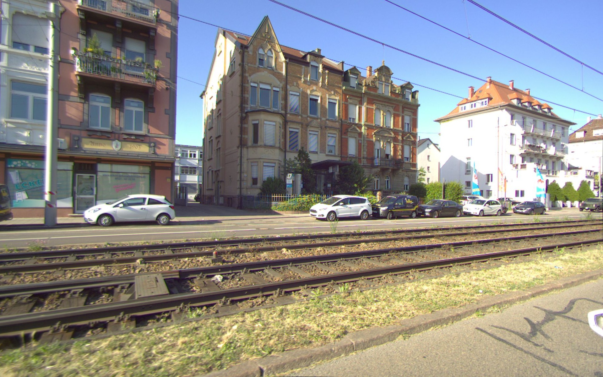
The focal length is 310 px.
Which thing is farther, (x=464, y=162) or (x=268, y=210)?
(x=464, y=162)

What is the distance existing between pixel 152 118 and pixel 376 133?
81.9 feet

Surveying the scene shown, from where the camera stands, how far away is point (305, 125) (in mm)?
32002

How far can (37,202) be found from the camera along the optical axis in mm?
16667

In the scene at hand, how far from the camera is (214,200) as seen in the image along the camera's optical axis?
3494cm

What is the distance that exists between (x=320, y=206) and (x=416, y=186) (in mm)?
21738

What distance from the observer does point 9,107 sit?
16416 millimetres

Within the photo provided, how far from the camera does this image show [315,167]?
3226cm

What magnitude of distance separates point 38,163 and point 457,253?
20.5 m

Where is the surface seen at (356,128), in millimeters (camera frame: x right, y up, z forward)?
(5983, 6758, 35161)

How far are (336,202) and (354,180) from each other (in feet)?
32.4

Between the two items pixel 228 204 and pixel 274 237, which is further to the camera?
pixel 228 204

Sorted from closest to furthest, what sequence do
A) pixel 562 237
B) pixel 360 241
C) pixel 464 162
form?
pixel 360 241
pixel 562 237
pixel 464 162

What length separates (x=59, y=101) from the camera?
56.4ft

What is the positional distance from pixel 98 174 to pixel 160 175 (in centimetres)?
329

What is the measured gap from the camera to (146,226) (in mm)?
13521

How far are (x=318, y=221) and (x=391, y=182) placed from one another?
2266cm

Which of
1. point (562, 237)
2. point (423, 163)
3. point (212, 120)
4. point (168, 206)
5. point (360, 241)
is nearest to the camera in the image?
point (360, 241)

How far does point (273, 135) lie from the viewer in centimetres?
2873

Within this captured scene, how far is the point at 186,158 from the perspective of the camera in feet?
215

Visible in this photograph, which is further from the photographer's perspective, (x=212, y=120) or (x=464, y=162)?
(x=464, y=162)

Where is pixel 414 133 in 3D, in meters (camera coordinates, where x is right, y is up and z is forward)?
(14.35, 7.12, 40.24)

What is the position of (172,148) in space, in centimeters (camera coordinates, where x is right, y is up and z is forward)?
(-851, 264, 2007)
